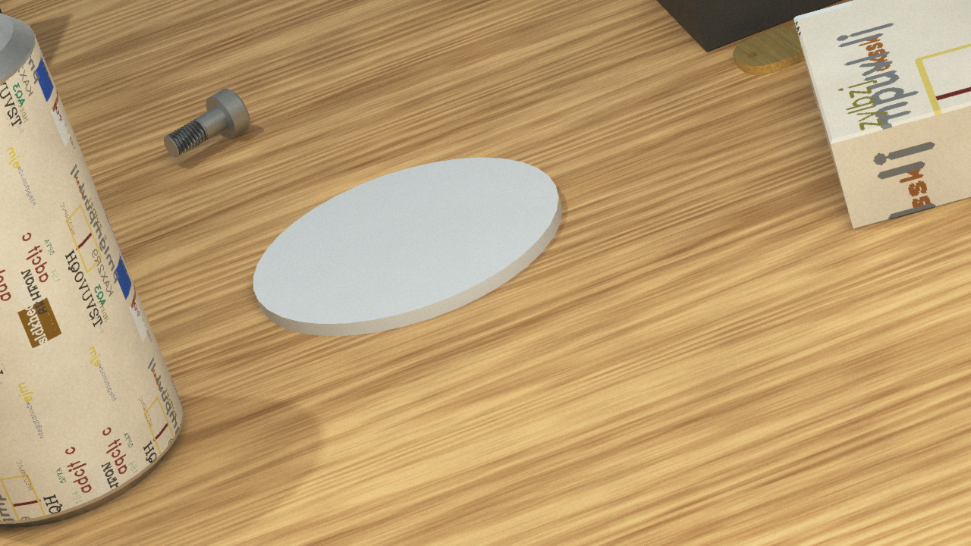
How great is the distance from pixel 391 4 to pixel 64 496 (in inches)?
12.04

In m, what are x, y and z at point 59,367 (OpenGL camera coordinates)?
(-0.108, -0.024, -0.762)

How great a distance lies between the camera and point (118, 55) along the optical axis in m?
1.064

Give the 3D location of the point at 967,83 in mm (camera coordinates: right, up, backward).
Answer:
(126, 50, -789)

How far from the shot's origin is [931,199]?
0.791 m

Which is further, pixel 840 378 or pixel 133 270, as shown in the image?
pixel 133 270

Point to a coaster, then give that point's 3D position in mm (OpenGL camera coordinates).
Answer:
[407, 246], at (-22, 7, -855)

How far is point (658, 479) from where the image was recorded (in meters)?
0.717

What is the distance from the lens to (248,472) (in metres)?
0.777

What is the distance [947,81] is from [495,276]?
13.3cm

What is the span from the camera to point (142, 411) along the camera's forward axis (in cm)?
78.2

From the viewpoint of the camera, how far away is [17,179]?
0.743 m

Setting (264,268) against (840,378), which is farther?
(264,268)

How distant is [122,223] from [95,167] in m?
0.051

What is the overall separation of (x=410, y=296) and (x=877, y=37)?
14.7cm

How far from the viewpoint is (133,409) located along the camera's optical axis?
30.68 inches

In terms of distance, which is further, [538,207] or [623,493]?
[538,207]

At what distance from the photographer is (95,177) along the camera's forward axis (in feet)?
3.197
